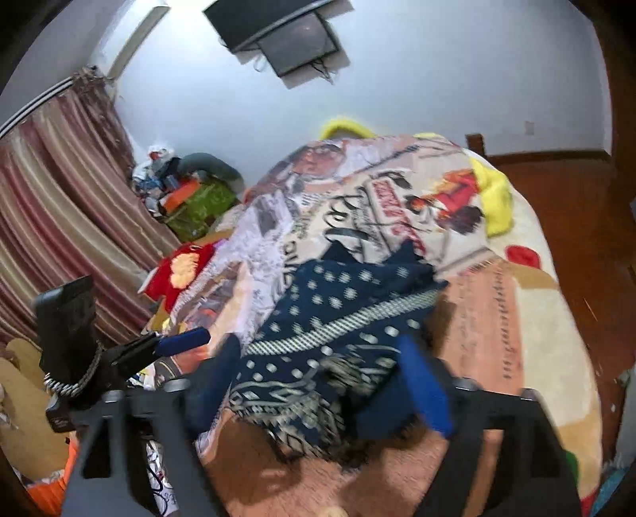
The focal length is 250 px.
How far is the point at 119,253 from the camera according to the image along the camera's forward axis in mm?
1398

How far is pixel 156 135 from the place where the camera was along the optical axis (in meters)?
1.52

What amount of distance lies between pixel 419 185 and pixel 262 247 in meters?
0.40

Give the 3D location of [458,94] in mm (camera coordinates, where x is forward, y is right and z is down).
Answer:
(990, 801, -1010)

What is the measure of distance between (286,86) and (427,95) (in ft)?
2.78

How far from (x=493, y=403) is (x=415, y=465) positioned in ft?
0.51

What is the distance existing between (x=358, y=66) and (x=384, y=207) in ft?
3.88

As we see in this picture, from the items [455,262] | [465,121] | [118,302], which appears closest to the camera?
[455,262]

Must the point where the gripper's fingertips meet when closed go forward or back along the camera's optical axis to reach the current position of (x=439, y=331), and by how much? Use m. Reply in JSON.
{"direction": "forward", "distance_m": 0.134}

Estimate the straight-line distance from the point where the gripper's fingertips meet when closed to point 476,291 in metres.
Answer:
0.23

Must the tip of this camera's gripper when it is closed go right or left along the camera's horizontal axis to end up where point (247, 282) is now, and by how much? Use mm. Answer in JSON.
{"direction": "left", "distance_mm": 185}

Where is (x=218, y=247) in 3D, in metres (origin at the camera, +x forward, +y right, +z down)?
(0.859, -0.385, -0.075)

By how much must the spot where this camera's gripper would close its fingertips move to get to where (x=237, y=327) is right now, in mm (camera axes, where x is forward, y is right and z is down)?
(394, -192, 98)

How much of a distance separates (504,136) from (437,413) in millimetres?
1763

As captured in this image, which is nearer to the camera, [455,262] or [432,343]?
[432,343]

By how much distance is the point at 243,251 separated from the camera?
27.30 inches

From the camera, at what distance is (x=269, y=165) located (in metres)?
1.66

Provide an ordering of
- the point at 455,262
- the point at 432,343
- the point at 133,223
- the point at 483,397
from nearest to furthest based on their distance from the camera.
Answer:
the point at 483,397, the point at 432,343, the point at 455,262, the point at 133,223

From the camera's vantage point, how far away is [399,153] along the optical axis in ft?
1.98

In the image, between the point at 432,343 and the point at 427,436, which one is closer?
the point at 427,436

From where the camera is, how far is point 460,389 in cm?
7.3

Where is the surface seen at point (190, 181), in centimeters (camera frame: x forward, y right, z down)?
(152.7, -95.7, -63.5)

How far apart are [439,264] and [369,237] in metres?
0.14

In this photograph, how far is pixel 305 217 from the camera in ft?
1.79

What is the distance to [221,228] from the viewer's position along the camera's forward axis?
115.3cm

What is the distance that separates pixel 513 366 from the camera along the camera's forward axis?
183 mm
